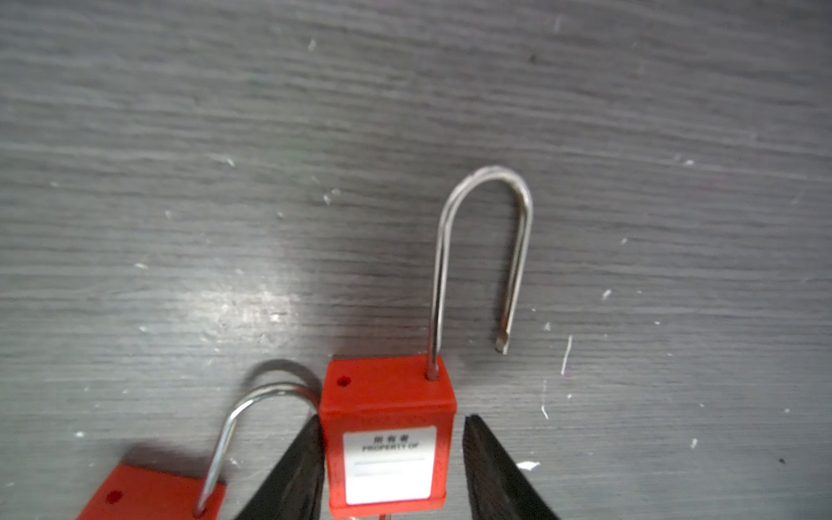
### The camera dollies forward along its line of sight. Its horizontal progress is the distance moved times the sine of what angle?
25 deg

